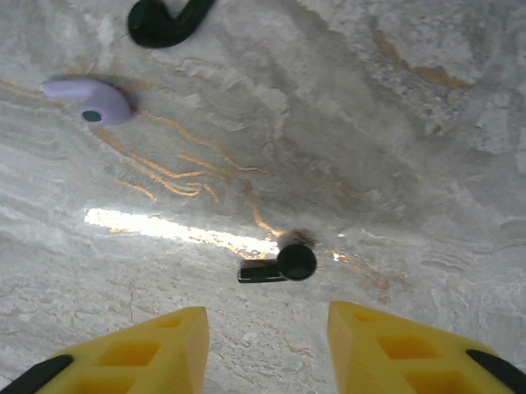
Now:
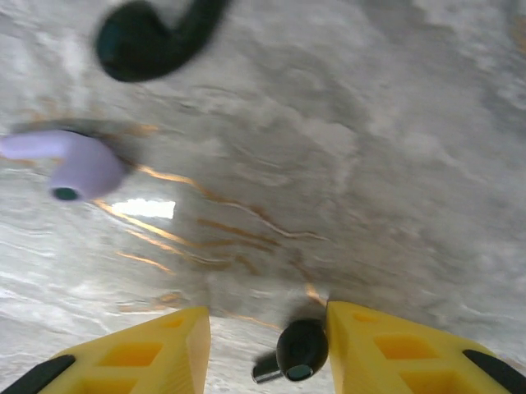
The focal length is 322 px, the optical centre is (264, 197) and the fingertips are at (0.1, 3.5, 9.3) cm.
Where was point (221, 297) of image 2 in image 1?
[190, 219]
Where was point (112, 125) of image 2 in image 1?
[125, 80]
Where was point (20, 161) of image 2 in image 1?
[52, 103]
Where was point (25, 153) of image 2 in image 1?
[62, 93]
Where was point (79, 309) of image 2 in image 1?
[75, 231]
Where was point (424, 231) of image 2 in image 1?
[333, 169]
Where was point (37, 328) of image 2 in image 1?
[36, 249]
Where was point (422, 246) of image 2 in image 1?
[332, 180]
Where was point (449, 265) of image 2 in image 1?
[352, 196]
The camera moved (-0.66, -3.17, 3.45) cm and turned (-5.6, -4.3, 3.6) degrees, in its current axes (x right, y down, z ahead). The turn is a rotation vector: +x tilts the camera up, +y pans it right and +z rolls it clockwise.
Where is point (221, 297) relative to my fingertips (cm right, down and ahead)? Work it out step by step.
Same point in image 1: (190, 219)
Lens distortion: small
With the camera's turn undone = (190, 219) rotated by (5.6, 4.3, -3.6) degrees = (216, 191)
Shift in y = 191 − 297 = -106 px
Pixels from centre = 191 − 197 = -6 px
Depth = (focal length × move down − pixels from centre × move ahead) ÷ shift = (322 × (-3.17) − (-6) × 3.45) ÷ (-106) = (-1020.74 − (-20.7)) ÷ (-106) = -1000.04 ÷ (-106) = 9.4 cm
Right of the camera = (x − centre x) × depth ÷ focal length = (221 − 264) × 9.4 ÷ 322 = -1.3 cm
Down from the camera = (y − centre y) × depth ÷ focal length = (297 − 197) × 9.4 ÷ 322 = 2.9 cm
Offset = (right, down, depth) − fingertips = (-1.3, 2.9, 9.4) − (0.1, 3.5, 9.3) = (-1.4, -0.6, 0.1) cm
Would the fingertips close on that exact spot? yes
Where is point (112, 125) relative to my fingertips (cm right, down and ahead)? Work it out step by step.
Same point in image 1: (125, 80)
Lens distortion: small
With the camera's turn undone = (125, 80) rotated by (5.6, 4.3, -3.6) degrees = (140, 56)
Shift in y = 56 − 125 = -69 px
Pixels from centre = 56 − 197 = -141 px
Depth = (focal length × move down − pixels from centre × move ahead) ÷ shift = (322 × (-3.17) − (-141) × 3.45) ÷ (-69) = (-1020.74 − (-486.45)) ÷ (-69) = -534.29 ÷ (-69) = 7.7 cm
Right of the camera = (x − centre x) × depth ÷ focal length = (112 − 264) × 7.7 ÷ 322 = -3.6 cm
Down from the camera = (y − centre y) × depth ÷ focal length = (125 − 197) × 7.7 ÷ 322 = -1.7 cm
Offset = (right, down, depth) − fingertips = (-3.6, -1.7, 7.7) − (0.1, 3.5, 9.3) = (-3.7, -5.2, -1.6) cm
Would the fingertips close on that exact spot? no
